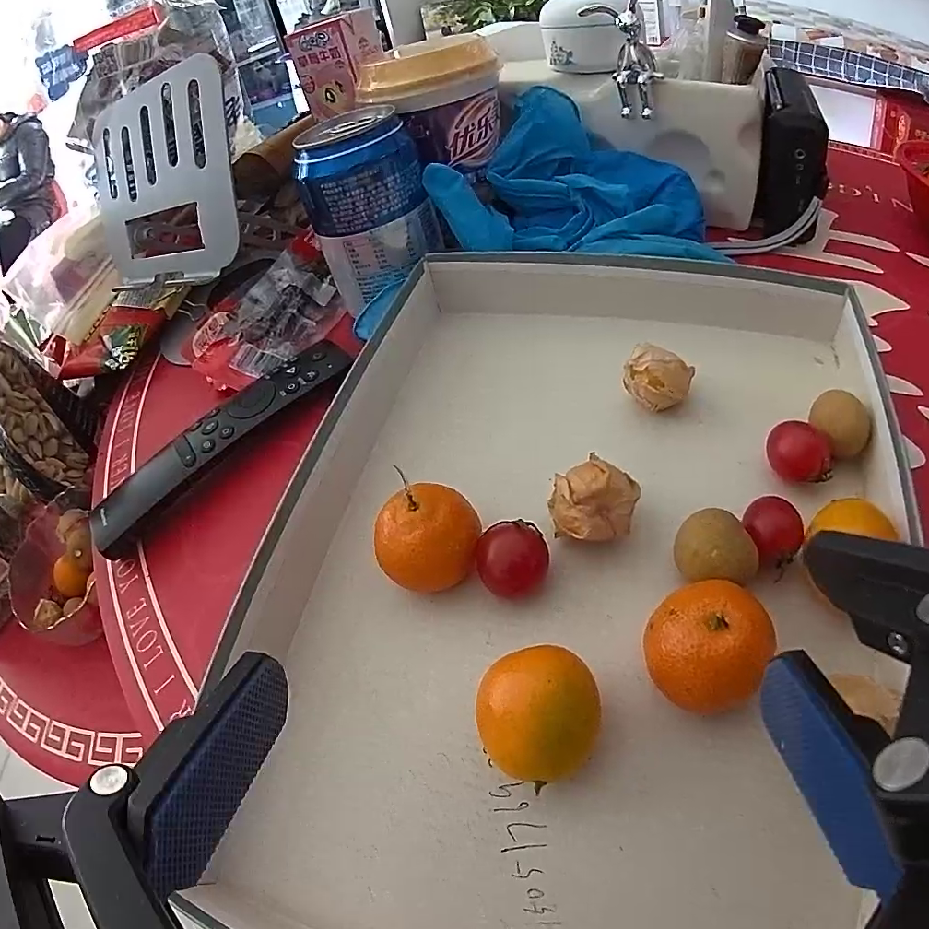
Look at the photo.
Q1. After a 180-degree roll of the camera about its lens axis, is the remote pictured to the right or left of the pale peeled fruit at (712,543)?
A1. Right

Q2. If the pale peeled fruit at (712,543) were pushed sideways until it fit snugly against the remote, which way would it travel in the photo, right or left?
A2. Left

